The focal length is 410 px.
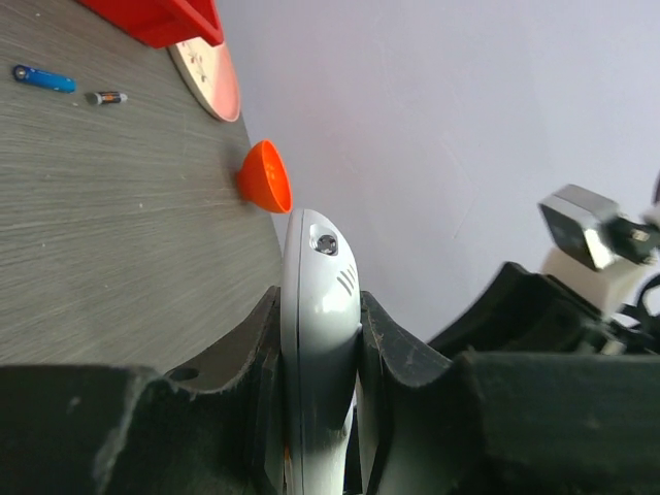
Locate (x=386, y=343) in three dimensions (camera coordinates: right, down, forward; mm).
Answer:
(13, 22, 93)

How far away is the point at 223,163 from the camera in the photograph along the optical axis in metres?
0.562

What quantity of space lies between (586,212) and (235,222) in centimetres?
42.8

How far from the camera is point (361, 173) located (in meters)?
0.727

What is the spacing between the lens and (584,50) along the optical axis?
0.652 metres

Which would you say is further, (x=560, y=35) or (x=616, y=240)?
(x=560, y=35)

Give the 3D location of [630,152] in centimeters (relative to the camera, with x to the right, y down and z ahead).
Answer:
(50.1, -16.3, 66.9)

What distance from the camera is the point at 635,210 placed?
2.233 feet

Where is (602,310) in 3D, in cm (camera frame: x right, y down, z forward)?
(15.5, 3.5, 22.9)

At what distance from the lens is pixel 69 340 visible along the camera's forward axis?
0.245 meters

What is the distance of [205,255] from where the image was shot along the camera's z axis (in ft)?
1.463

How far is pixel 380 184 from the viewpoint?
2.384 ft

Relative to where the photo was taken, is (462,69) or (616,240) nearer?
(616,240)

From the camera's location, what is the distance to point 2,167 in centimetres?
23.1

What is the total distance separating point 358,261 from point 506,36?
455mm

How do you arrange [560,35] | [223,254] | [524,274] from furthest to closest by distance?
[560,35] > [223,254] > [524,274]

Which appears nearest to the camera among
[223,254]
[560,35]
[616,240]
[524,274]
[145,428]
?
[145,428]

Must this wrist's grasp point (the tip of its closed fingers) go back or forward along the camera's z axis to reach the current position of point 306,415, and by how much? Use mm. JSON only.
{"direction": "back", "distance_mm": 57}

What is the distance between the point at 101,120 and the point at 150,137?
0.067 meters

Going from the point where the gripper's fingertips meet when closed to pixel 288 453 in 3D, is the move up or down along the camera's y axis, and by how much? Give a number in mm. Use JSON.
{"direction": "down", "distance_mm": 31}

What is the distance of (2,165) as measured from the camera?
0.231 meters

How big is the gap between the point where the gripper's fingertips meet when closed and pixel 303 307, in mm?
61

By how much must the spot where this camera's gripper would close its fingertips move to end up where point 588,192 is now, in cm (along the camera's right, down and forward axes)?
(15.3, -5.2, 8.3)

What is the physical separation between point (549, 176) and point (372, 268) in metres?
0.345

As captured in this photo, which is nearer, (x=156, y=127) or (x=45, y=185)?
(x=45, y=185)

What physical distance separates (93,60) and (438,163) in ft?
1.771
